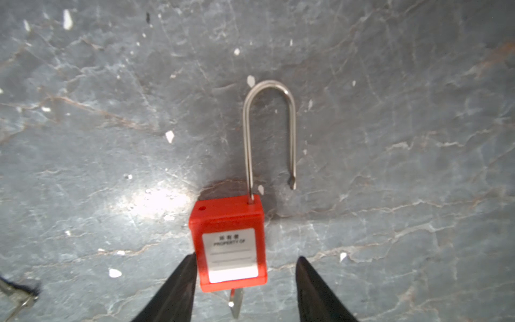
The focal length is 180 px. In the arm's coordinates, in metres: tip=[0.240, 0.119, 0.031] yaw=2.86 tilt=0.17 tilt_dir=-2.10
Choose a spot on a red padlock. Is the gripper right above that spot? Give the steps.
Red padlock: at (226, 220)
Where the gripper would land: (244, 263)
Gap right in the image ≈ -0.009 m
Gap up in the image ≈ 0.022 m
Image right, in the arm's axes = (cos(yaw), sin(yaw)) = (cos(2.86), sin(2.86)) = (-0.961, 0.278)
Image up, in the arm's axes = (-sin(yaw), cos(yaw)) = (-0.278, -0.961)
Move = gap right · image right + gap up · image up = -0.009 · (-0.961, 0.278) + 0.022 · (-0.278, -0.961) = (0.003, -0.024) m
New position = tip + move = (0.240, 0.119) + (0.003, -0.024) = (0.243, 0.095) m
Distance to move = √(0.003² + (-0.024)²) = 0.024 m
Lined up (within 0.02 m)? 0.024 ≥ 0.02, so no
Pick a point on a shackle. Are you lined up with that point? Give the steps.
Shackle: at (267, 84)
Where the gripper would land: (244, 263)
Gap right in the image ≈ 0.013 m
Gap up in the image ≈ 0.083 m
Image right, in the arm's axes = (cos(yaw), sin(yaw)) = (cos(2.86), sin(2.86)) = (-0.961, 0.278)
Image up, in the arm's axes = (-sin(yaw), cos(yaw)) = (-0.278, -0.961)
Move = gap right · image right + gap up · image up = 0.013 · (-0.961, 0.278) + 0.083 · (-0.278, -0.961) = (-0.036, -0.076) m
New position = tip + move = (0.240, 0.119) + (-0.036, -0.076) = (0.204, 0.043) m
Distance to move = √((-0.036)² + (-0.076)²) = 0.084 m
Lined up (within 0.02 m)? 0.084 ≥ 0.02, so no
